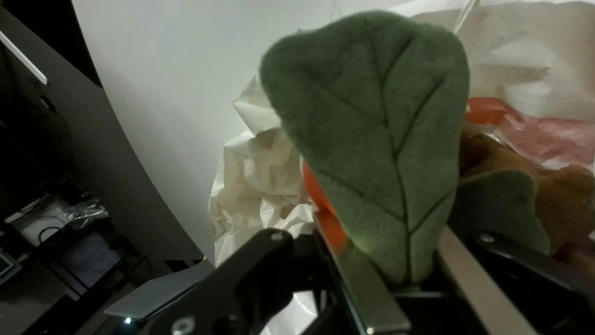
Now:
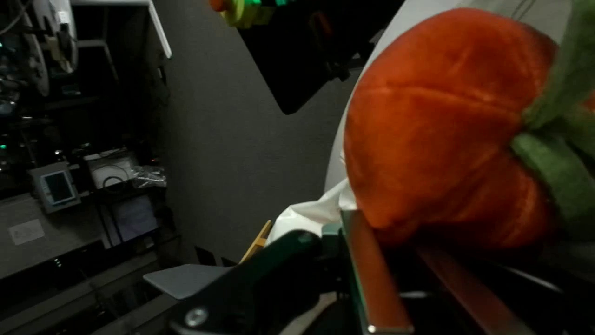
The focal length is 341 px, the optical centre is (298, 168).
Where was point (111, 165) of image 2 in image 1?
[40, 217]
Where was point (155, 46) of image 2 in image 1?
[26, 76]
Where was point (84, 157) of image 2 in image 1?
[5, 220]
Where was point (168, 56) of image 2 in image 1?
[44, 82]
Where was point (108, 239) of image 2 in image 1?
[73, 291]
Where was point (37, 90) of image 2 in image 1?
out of view
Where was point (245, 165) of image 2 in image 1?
hidden
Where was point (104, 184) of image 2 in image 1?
[40, 239]
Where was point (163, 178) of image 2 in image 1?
[102, 209]
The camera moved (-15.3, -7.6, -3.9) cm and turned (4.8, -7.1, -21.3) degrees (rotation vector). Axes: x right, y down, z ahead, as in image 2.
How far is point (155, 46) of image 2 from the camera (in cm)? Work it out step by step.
Match in image 1: (26, 76)
Lens distortion: small
Without the rotation = (26, 76) rotated by (-4.8, 7.1, 21.3) degrees = (135, 36)
Parallax in x = 135 - 155 = -20 px
Pixels from centre = 135 - 298 = -163 px
Depth = (focal length · move right - pixels from centre · move ahead) / parallax = (341 · (-15.3) - (-163) · (-3.9)) / (-20) = (-5217.3 - 635.7) / (-20) = -5853 / (-20) = 292.6 cm
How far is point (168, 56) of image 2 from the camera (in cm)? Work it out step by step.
Match in image 1: (44, 82)
Lens distortion: small
Without the rotation = (44, 82) rotated by (-4.8, 7.1, 21.3) degrees = (147, 46)
Parallax in x = 147 - 168 = -21 px
Pixels from centre = 147 - 298 = -151 px
Depth = (focal length · move right - pixels from centre · move ahead) / parallax = (341 · (-15.3) - (-151) · (-3.9)) / (-21) = (-5217.3 - 588.9) / (-21) = -5806.2 / (-21) = 276.5 cm
